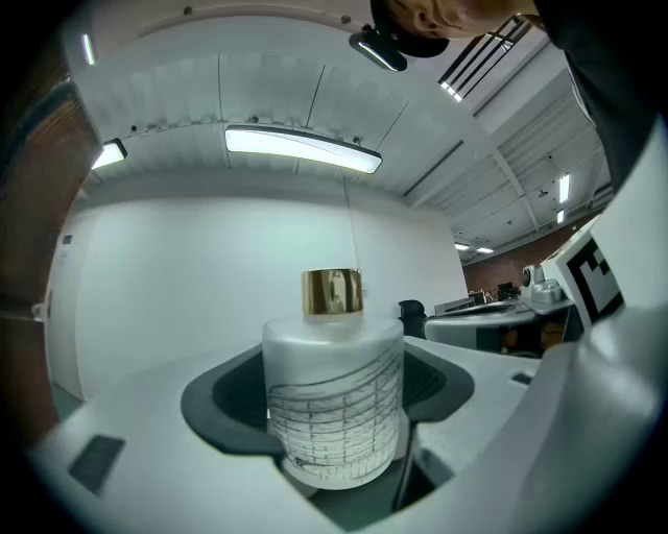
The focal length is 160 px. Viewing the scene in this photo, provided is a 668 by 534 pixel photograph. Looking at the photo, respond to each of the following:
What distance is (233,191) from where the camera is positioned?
4.263ft

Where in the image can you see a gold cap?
(332, 292)

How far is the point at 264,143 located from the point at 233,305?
1.192 m

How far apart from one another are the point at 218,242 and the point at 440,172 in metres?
2.505

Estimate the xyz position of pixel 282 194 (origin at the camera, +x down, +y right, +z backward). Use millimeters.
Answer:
(-719, -521, -1471)

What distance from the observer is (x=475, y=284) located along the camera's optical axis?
4.512m

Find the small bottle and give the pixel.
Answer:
(332, 412)

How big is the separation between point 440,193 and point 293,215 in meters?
2.240

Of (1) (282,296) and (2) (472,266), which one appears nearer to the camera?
(1) (282,296)

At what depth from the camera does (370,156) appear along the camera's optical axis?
110.6cm

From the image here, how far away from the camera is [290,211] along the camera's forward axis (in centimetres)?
144.5

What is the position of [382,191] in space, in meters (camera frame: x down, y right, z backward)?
(-1.044, 0.683, -2.041)

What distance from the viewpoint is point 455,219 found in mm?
2785

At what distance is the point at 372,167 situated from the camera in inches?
47.79

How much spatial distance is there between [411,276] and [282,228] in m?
1.481

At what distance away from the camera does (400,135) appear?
4.050 feet

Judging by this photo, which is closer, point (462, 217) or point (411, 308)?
point (411, 308)

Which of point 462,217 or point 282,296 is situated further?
point 462,217

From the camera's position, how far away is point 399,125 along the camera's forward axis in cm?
113.9
